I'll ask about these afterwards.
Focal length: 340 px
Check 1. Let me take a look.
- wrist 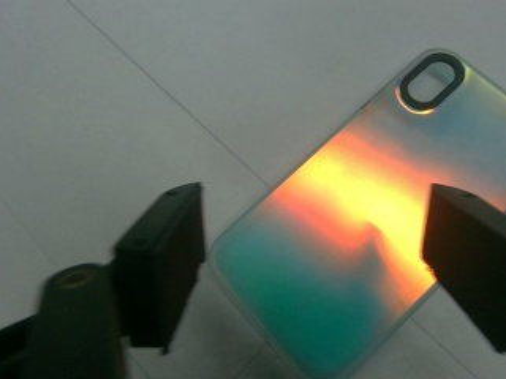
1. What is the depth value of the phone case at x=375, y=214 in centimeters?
14.6 cm
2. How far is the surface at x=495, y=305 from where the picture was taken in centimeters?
6.8 cm
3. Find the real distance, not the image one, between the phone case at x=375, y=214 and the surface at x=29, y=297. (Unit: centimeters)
15.8 cm
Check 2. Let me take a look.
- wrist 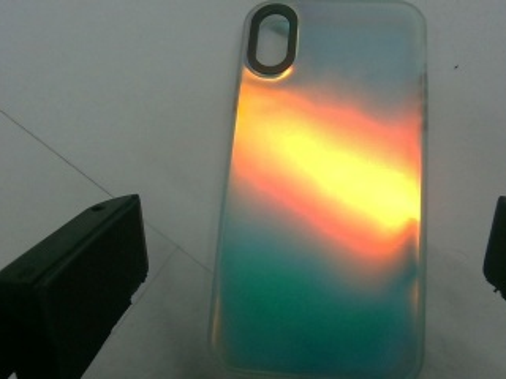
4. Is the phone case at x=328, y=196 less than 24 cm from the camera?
yes
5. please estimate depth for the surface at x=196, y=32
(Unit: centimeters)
15.5 cm
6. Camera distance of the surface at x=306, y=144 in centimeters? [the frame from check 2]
13.7 cm
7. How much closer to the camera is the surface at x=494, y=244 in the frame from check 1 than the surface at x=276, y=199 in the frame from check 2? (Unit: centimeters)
6.6 cm
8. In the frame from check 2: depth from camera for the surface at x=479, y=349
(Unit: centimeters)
11.6 cm
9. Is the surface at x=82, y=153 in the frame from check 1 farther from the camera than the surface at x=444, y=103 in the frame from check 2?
yes
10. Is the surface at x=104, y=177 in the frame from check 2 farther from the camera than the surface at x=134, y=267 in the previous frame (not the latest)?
yes
